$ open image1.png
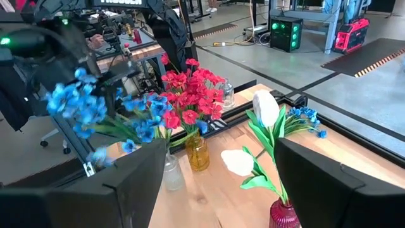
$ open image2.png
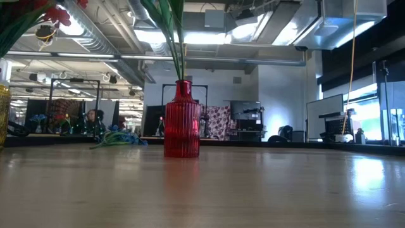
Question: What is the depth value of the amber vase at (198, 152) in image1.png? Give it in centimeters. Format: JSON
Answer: {"estimate_cm": 59.1}

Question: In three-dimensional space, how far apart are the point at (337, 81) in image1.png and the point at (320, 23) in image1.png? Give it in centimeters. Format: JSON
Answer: {"estimate_cm": 131.6}

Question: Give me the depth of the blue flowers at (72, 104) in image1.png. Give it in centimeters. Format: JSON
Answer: {"estimate_cm": 30.0}

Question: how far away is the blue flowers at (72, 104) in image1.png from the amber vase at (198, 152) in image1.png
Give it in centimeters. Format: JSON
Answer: {"estimate_cm": 36.4}

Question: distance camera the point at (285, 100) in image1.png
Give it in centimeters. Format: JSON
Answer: {"estimate_cm": 83.8}

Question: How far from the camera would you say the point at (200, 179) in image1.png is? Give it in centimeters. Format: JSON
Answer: {"estimate_cm": 60.6}

